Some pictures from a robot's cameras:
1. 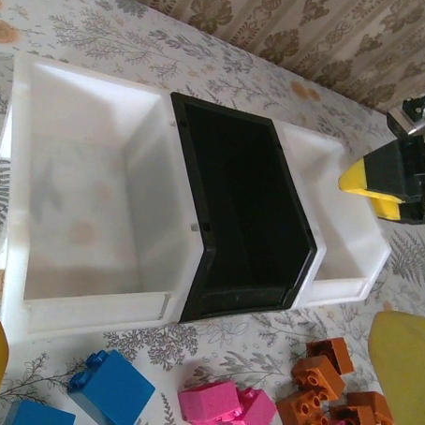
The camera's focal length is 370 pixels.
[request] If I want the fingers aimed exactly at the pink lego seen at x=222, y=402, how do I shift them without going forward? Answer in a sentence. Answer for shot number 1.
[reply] Aiming the tool tip at the pink lego seen at x=222, y=402 without moving forward requires 2.8 centimetres to the right and 16.9 centimetres down.
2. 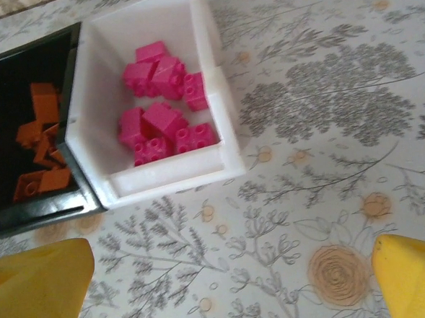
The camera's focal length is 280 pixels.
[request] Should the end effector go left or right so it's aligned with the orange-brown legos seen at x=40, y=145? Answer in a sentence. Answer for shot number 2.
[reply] In the photo, the orange-brown legos seen at x=40, y=145 is found to the left of the gripper.
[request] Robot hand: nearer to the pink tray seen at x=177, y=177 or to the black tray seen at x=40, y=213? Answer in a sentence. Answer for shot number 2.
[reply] Considering the pink tray seen at x=177, y=177 and the black tray seen at x=40, y=213, the one nearest the gripper tips turns out to be the pink tray.
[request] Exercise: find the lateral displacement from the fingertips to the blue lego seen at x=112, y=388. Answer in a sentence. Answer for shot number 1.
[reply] Centering the tool tip on the blue lego seen at x=112, y=388 calls for a sideways translation of 4.4 centimetres to the left.
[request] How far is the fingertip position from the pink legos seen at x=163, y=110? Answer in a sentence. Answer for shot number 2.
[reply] The Euclidean distance from the gripper fingertips to the pink legos seen at x=163, y=110 is 18.5 centimetres.
